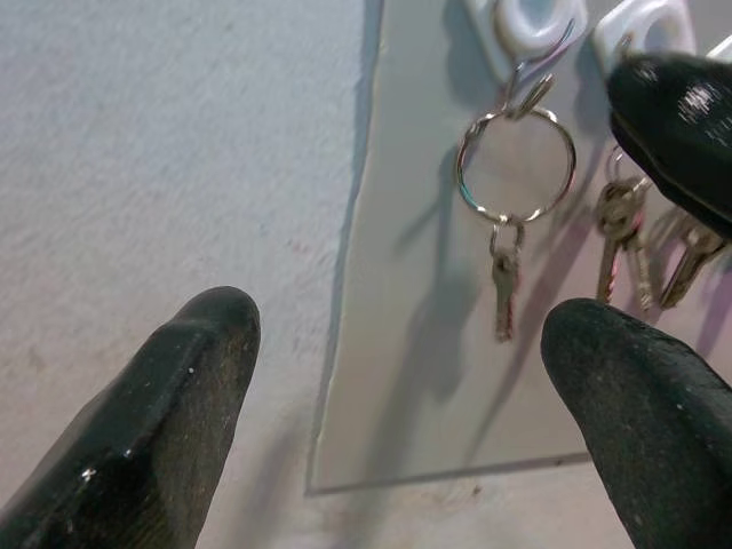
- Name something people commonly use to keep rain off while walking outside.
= An umbrella
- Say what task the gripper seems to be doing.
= Reaching for hanging keys
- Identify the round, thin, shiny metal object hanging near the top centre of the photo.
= It is a metal key ring.
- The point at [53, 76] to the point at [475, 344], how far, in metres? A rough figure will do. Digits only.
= 0.17
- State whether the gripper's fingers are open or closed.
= Open
